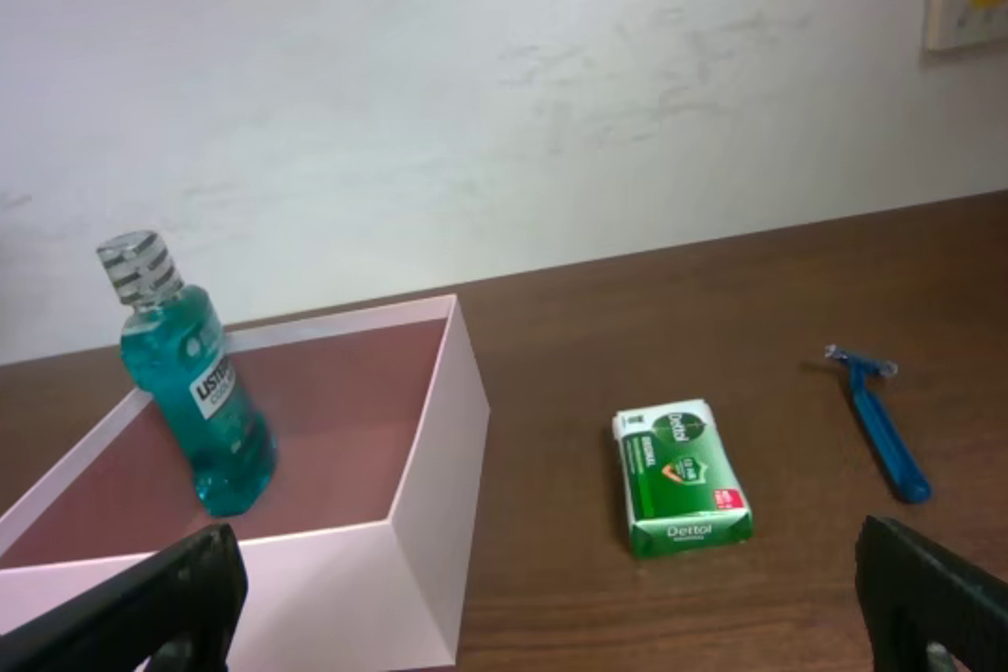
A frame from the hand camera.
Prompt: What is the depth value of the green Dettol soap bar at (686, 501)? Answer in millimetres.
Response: approx. 289 millimetres

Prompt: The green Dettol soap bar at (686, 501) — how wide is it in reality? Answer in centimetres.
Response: approx. 5.3 centimetres

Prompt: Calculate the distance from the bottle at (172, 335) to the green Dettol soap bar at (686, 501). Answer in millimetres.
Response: approx. 284 millimetres

